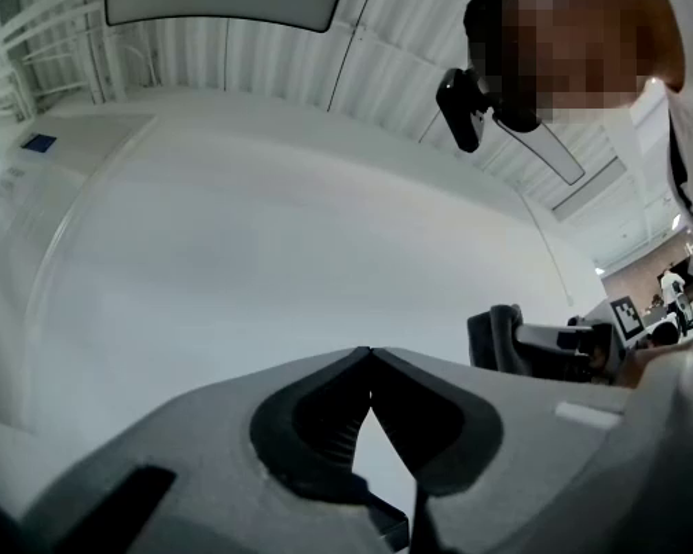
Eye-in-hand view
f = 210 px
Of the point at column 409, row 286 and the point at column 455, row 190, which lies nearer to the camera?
point at column 409, row 286

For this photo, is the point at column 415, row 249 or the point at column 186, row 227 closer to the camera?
point at column 186, row 227

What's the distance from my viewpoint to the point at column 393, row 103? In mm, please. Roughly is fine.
1027

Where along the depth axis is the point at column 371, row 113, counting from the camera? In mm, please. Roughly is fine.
1099

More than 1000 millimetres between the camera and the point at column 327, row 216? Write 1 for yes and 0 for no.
0

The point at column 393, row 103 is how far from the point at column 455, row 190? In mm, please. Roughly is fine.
699

